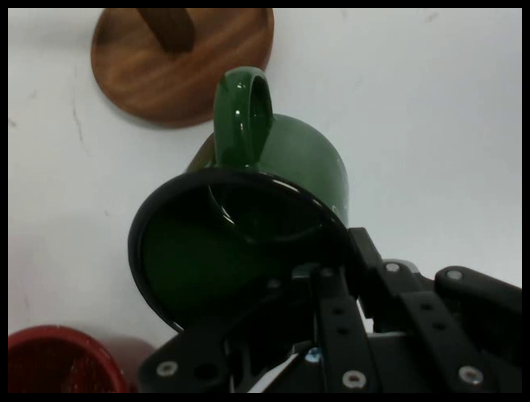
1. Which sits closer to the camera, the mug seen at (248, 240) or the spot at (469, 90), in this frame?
mug seen at (248, 240)
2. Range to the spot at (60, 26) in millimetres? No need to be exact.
445
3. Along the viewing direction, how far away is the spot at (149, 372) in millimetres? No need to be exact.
107
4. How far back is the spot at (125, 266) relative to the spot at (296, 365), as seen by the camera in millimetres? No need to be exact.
257
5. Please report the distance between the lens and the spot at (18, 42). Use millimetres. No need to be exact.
449
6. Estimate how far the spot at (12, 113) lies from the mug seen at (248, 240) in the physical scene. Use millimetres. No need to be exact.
304
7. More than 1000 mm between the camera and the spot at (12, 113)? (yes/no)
No
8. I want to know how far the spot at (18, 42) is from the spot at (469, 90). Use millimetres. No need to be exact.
393
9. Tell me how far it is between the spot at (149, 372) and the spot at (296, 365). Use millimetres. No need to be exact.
33
